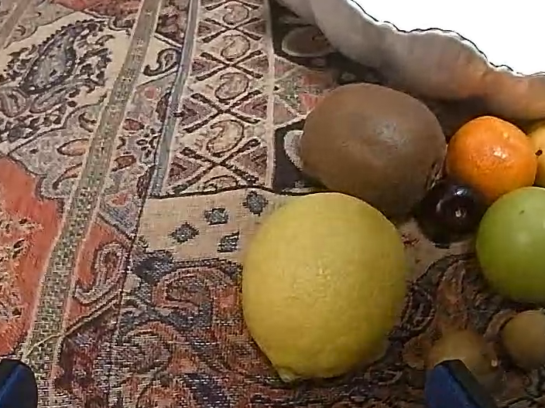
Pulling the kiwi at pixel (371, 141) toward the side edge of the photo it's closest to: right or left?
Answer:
right
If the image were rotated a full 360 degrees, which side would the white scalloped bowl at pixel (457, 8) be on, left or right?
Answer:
right
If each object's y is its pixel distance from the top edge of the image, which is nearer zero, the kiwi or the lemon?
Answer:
the kiwi
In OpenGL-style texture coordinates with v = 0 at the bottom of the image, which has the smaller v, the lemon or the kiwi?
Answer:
the lemon
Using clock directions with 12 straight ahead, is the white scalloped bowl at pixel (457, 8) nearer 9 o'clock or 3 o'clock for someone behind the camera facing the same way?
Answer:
3 o'clock
